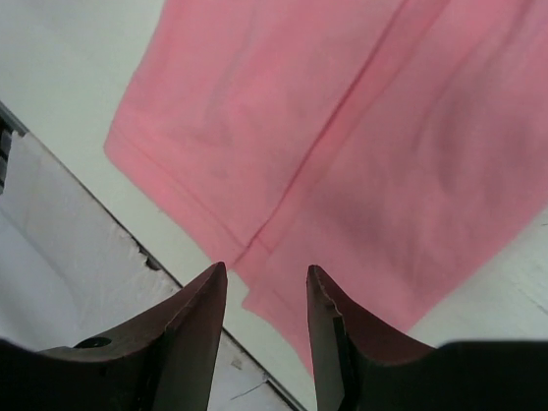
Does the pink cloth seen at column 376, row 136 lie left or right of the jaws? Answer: Hmm, right.
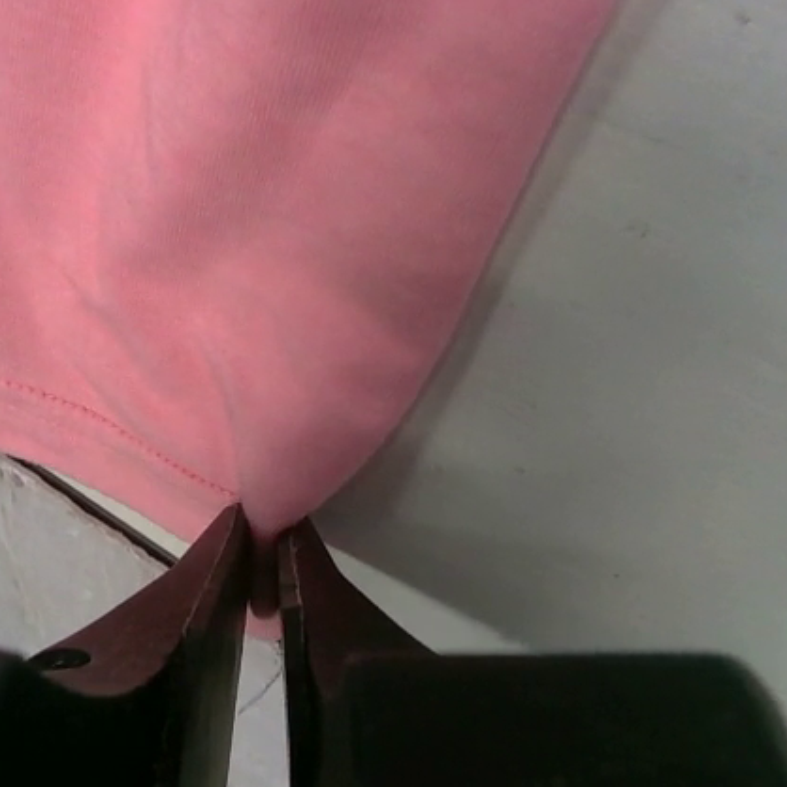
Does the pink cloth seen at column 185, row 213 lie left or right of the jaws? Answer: Hmm, left.
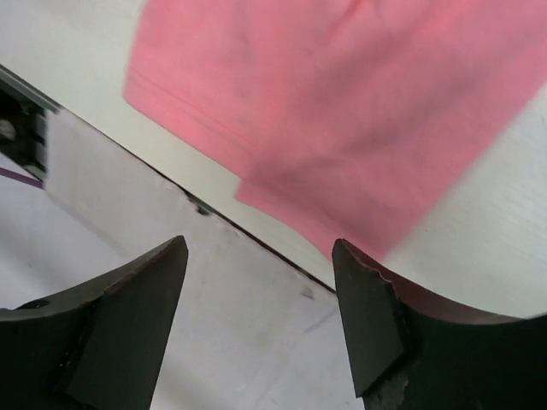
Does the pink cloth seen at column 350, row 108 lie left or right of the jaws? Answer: Hmm, right.
